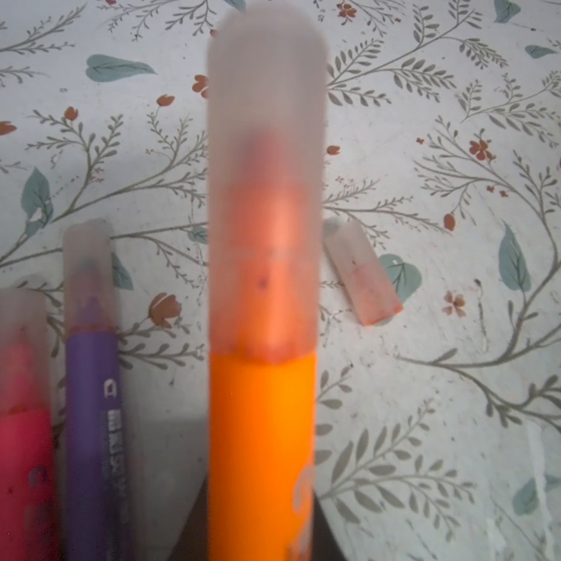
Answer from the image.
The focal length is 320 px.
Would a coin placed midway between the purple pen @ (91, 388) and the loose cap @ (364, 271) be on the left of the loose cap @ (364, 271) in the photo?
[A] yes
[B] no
A
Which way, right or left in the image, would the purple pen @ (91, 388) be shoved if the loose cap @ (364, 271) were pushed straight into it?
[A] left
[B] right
A
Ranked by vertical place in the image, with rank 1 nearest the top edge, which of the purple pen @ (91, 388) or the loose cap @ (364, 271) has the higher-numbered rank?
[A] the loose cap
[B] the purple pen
B
